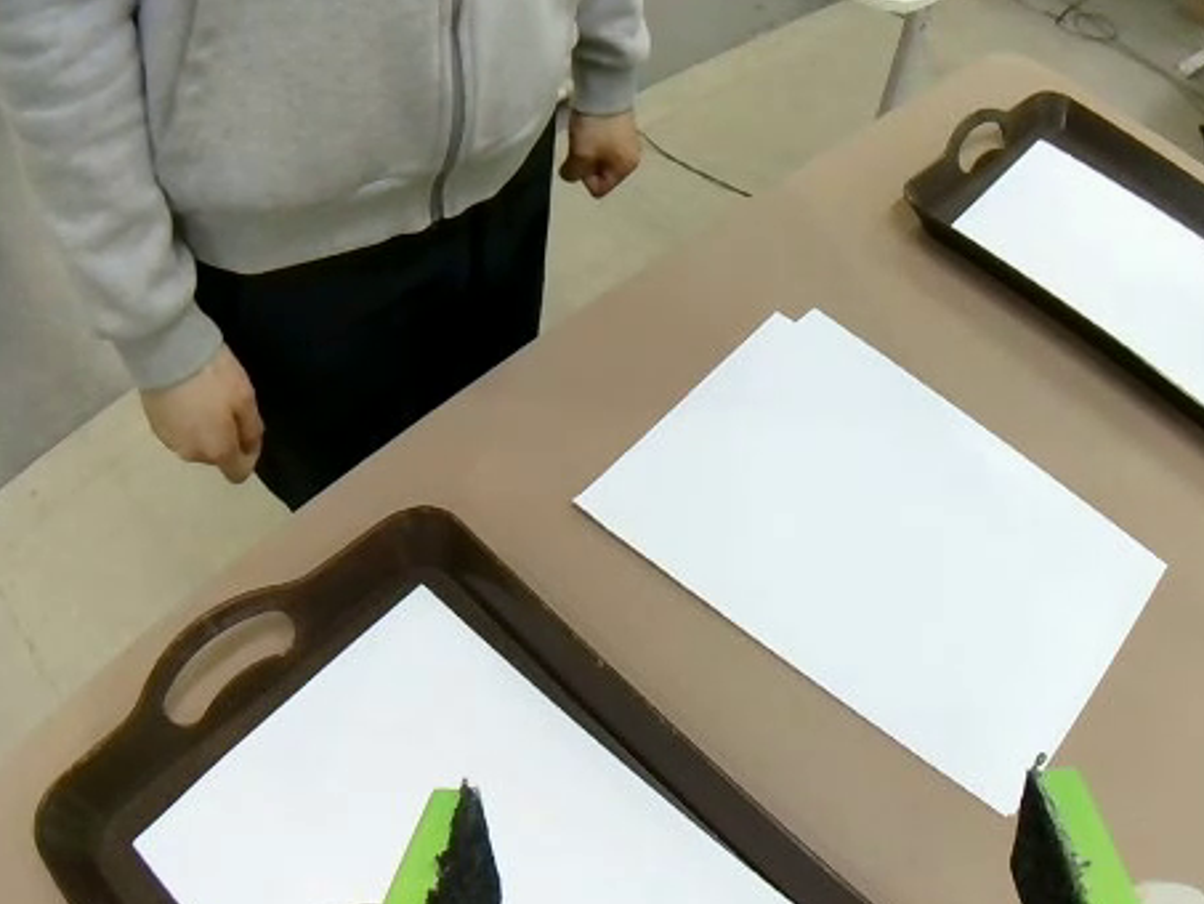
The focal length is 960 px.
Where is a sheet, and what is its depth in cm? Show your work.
Pixel: (870, 533)
Endpoints: (687, 399), (1088, 693)
Size in the image = √((1088 − 687)² + (693 − 399)²) = 497 px
Physical size ≈ 30.1 cm
Distance from the camera = focal length × physical size / size in the image = 960 × 30.1 / 497 = 58.1 cm
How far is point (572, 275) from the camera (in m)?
1.863
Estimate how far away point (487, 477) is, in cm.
54.4
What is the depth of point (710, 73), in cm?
232.9
